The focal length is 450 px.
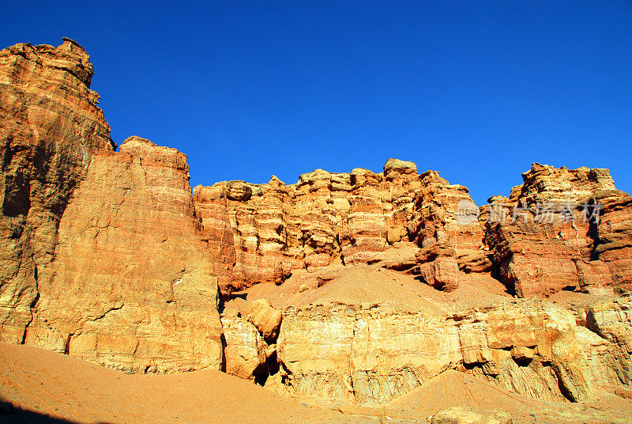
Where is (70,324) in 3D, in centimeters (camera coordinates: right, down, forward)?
(-1164, 534, 2155)

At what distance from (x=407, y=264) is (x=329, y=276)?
732 centimetres

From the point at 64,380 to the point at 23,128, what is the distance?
1309cm

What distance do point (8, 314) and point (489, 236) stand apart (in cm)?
4100

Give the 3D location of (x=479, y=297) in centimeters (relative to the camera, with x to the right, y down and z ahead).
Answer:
(1297, 678, 3594)

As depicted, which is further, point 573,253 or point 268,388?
point 573,253

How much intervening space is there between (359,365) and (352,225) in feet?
75.5

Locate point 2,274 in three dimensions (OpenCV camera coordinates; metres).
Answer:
(-14.01, 2.77, 20.31)

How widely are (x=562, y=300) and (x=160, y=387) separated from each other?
98.2ft

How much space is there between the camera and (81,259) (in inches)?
928

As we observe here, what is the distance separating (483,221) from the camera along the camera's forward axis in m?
50.0

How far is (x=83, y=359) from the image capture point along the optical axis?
2100cm

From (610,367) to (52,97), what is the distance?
3699 centimetres

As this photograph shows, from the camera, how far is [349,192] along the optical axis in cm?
5875

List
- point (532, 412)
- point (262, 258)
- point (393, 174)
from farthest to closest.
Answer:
point (393, 174) > point (262, 258) > point (532, 412)

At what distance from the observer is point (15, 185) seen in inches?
864

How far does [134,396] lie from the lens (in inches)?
763

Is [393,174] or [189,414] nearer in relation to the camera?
[189,414]

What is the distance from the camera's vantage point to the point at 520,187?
5375cm

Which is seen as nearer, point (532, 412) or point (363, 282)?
point (532, 412)

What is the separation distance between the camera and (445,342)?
29.4 m

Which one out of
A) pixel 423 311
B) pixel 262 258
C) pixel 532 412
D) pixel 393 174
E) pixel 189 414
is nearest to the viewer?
pixel 189 414

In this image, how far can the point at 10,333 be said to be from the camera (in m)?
19.5
